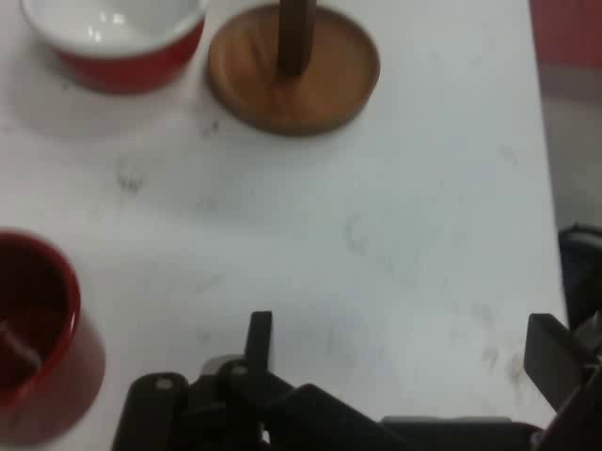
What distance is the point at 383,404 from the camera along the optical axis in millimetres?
365

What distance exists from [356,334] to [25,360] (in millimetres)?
214

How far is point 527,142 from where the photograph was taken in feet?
1.608

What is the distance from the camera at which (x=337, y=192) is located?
450 mm

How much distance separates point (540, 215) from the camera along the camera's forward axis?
0.449 meters

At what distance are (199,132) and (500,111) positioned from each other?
0.265 m

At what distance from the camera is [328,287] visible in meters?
0.406

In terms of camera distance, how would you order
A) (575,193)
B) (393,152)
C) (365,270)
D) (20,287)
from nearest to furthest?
1. (20,287)
2. (365,270)
3. (393,152)
4. (575,193)

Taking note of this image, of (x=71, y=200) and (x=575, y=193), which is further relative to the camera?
(x=575, y=193)

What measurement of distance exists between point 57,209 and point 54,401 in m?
0.170

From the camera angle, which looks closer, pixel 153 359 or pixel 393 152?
pixel 153 359

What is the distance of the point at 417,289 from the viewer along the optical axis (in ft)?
1.342

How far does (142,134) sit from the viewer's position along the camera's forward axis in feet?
1.543

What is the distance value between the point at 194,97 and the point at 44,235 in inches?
6.72

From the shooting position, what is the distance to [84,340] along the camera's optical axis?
12.34 inches

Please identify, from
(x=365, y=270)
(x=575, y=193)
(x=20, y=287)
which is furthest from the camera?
(x=575, y=193)

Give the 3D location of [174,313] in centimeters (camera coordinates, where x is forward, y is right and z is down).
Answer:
(39.0, -8.7, 6.1)

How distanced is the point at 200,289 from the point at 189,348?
4.2cm

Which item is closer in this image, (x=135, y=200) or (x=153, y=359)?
(x=153, y=359)

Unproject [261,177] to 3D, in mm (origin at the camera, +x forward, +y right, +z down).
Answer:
(455, -33, -38)

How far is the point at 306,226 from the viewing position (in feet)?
1.417

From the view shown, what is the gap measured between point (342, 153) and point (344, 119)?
2.9 cm

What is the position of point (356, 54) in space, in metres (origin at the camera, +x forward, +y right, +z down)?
(0.505, 0.049, -0.151)
